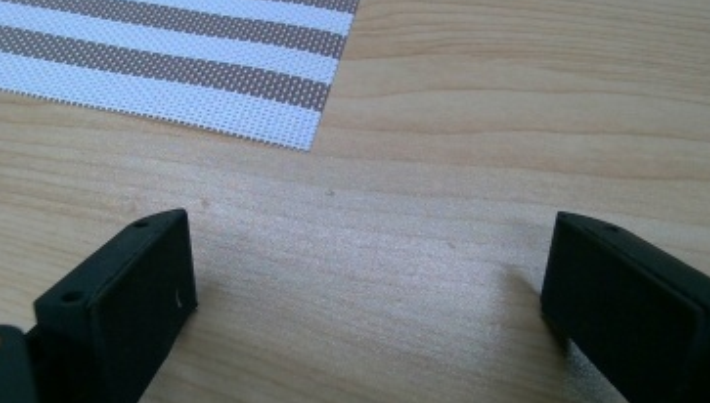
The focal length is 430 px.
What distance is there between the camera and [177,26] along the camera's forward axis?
0.143 meters

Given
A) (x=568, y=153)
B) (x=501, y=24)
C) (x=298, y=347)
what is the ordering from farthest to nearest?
(x=501, y=24)
(x=568, y=153)
(x=298, y=347)

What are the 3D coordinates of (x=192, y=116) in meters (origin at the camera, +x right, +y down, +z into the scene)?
(-0.049, -0.026, 0.125)

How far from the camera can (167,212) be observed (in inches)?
3.15

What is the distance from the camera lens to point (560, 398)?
9.4 cm

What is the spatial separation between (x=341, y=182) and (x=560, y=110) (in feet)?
0.238

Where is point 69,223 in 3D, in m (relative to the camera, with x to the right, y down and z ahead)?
(-0.075, 0.006, 0.106)

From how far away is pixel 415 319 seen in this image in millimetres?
100

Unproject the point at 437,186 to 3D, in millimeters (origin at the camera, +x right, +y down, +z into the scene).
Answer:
(22, -4, 118)

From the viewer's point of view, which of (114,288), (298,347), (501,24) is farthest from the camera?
(501,24)

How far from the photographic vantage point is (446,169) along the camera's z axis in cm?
12.1

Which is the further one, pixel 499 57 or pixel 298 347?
pixel 499 57

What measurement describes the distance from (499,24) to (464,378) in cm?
11.9

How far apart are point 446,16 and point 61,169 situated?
5.24 inches

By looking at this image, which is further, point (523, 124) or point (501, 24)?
point (501, 24)

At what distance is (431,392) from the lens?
93mm

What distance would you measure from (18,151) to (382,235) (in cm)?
10.6

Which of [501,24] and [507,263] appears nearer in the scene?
[507,263]

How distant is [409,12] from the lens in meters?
0.152

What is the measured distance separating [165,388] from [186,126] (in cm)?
7.2

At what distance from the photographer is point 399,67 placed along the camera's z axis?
13.9cm

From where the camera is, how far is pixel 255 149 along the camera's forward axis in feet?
0.396

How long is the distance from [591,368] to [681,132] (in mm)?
82
